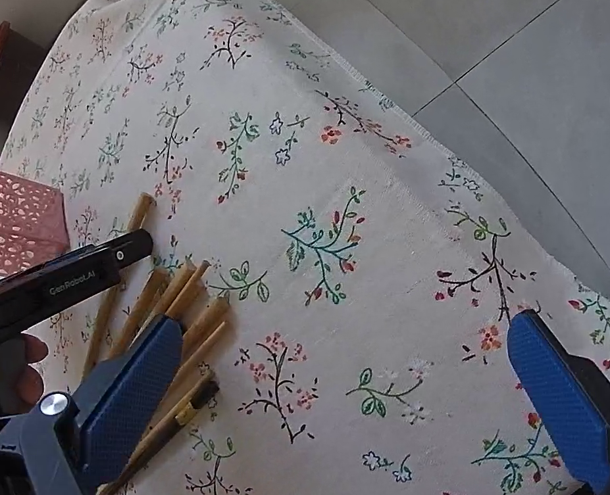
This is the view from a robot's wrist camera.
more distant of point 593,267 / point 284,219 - Point 593,267.
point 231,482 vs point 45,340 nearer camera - Point 231,482.
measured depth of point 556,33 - 36.1 centimetres.
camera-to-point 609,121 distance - 32.8 centimetres.
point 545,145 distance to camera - 36.7 centimetres.
